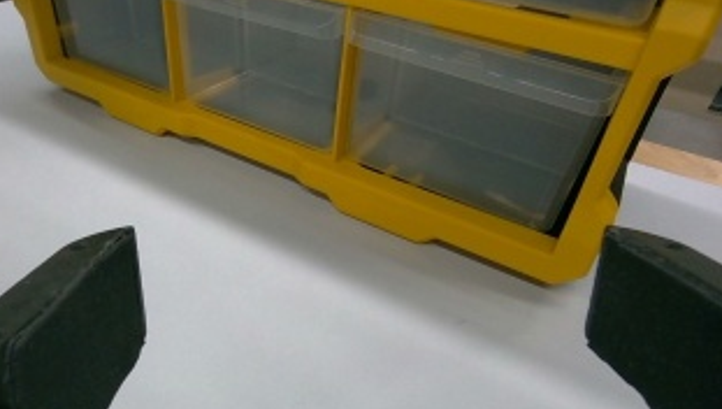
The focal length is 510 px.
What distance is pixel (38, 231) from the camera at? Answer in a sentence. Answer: The distance between the camera and pixel (38, 231) comes out to 23.8 cm.
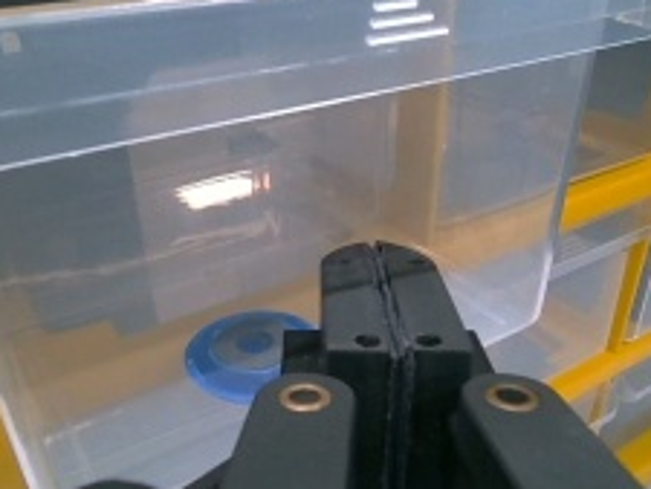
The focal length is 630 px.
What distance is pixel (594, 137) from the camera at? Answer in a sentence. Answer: The distance between the camera and pixel (594, 137) comes out to 22.1 cm.
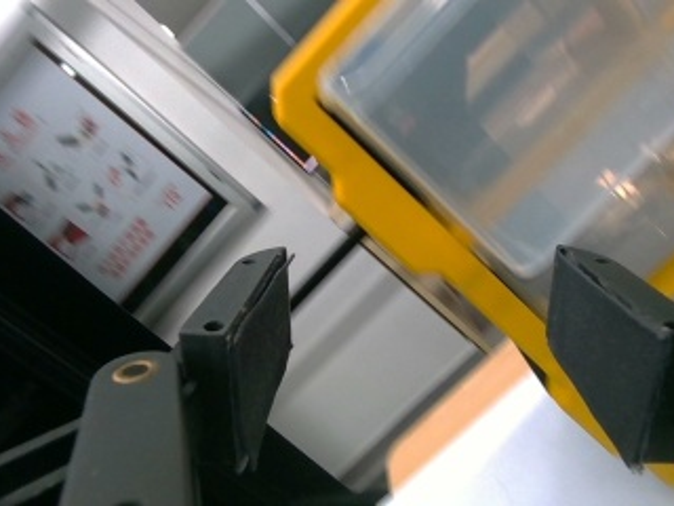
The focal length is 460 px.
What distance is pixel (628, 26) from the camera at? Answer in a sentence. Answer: The distance between the camera and pixel (628, 26) comes out to 18.6 cm.
